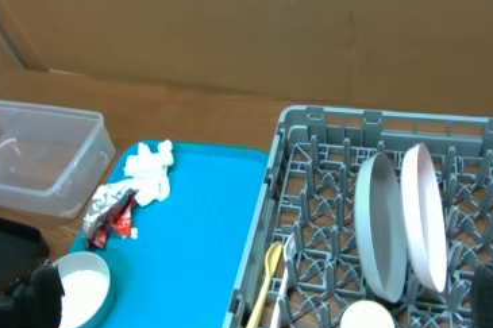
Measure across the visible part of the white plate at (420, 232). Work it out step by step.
Actual span ≈ 16.4 cm
Opposite edges: (415, 146), (431, 288)
Span in pixels = √((431 − 415)² + (288 − 146)²) = 143 px
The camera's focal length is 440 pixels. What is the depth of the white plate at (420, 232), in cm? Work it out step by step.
Distance = focal length × actual span ÷ span in pixels = 440 × 16.4 ÷ 143 = 50.5 cm
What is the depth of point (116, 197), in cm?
73.2
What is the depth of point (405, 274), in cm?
60.1
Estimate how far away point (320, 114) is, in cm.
73.4
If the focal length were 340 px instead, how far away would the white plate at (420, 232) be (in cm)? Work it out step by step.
Distance = focal length × actual span ÷ span in pixels = 340 × 16.4 ÷ 143 = 39.0 cm
